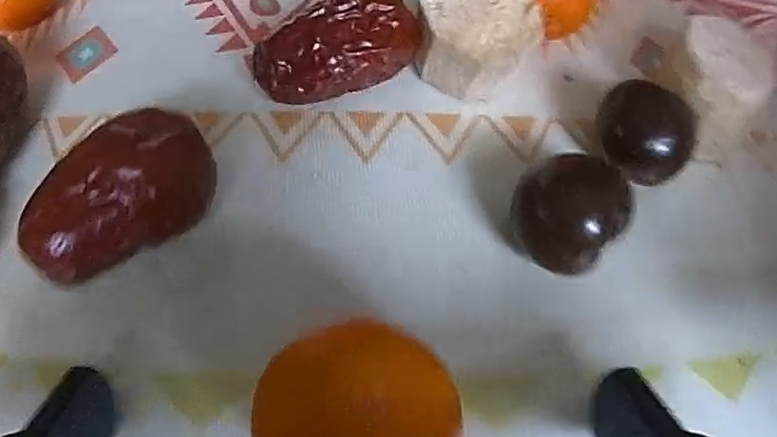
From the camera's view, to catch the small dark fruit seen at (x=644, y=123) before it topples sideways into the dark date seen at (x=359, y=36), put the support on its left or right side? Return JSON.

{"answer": "left"}

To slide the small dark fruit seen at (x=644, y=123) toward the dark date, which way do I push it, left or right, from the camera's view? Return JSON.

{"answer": "left"}

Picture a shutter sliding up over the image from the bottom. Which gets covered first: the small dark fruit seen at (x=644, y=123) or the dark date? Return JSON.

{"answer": "the small dark fruit"}

